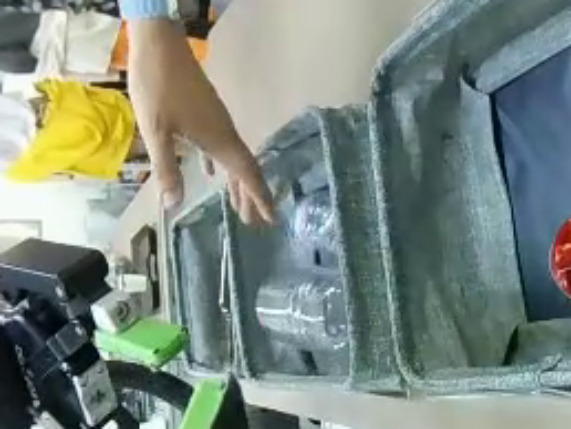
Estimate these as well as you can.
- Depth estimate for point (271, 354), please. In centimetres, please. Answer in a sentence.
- From where the picture was taken, point (271, 354) is about 84.6 cm away.
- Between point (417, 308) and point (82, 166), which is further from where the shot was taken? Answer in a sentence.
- Of point (82, 166) and point (417, 308), the one farther from the camera is point (82, 166).
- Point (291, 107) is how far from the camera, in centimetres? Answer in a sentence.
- Point (291, 107) has a depth from the camera of 94.3 cm.
